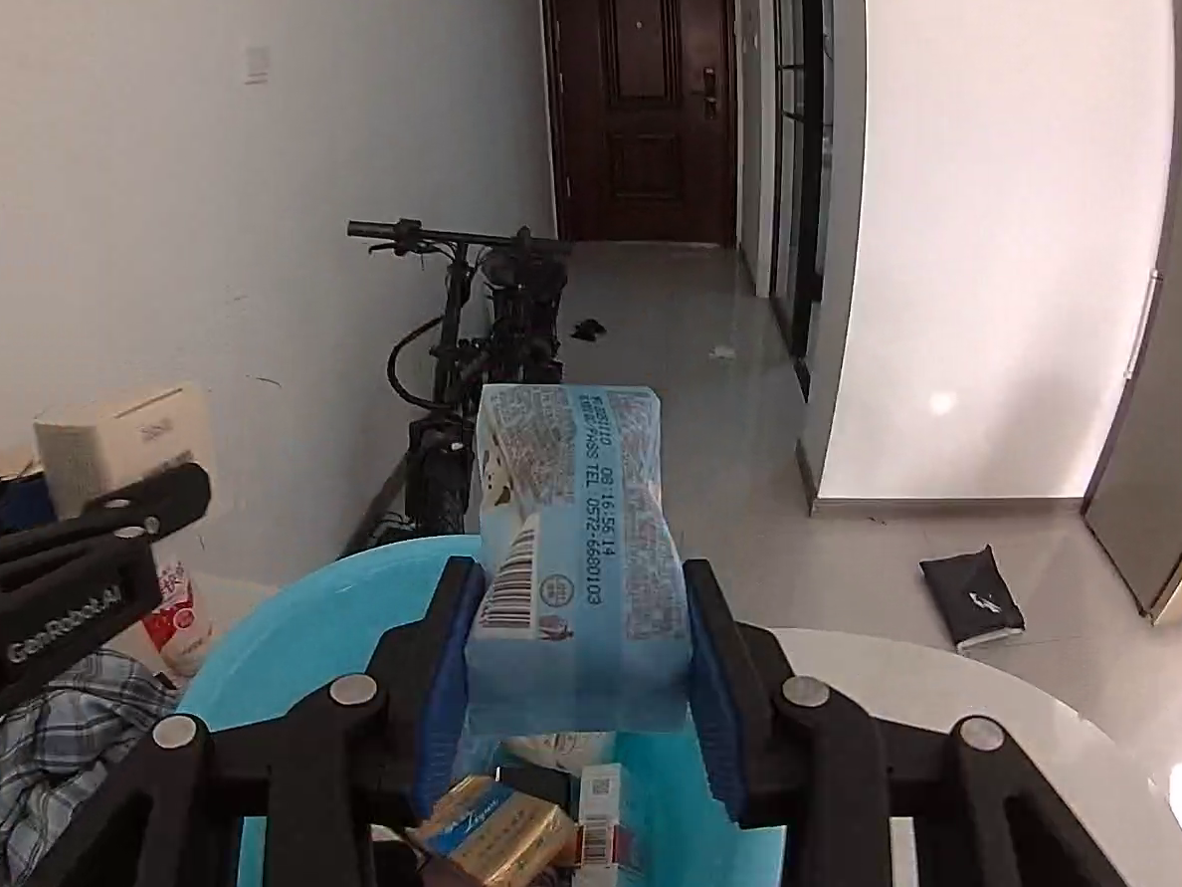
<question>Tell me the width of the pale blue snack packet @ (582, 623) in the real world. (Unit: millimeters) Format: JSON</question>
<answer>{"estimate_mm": 37}</answer>
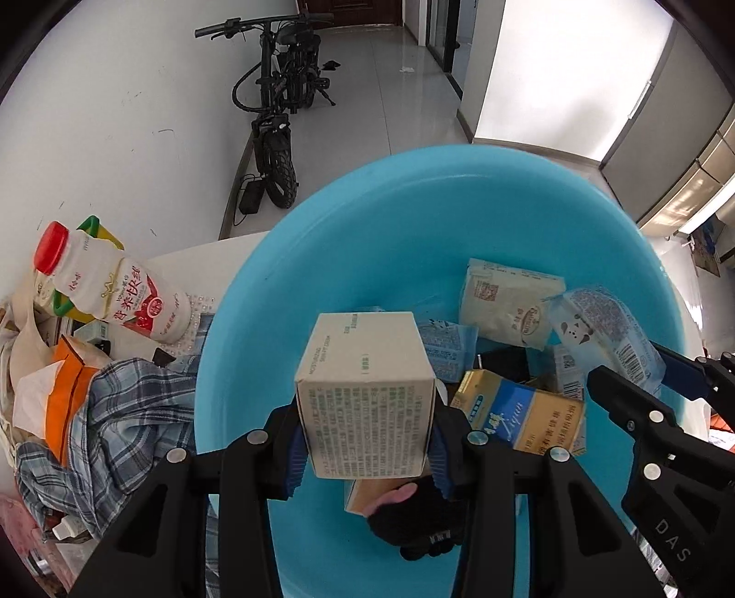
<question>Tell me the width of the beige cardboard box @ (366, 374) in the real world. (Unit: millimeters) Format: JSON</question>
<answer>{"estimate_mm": 41}</answer>
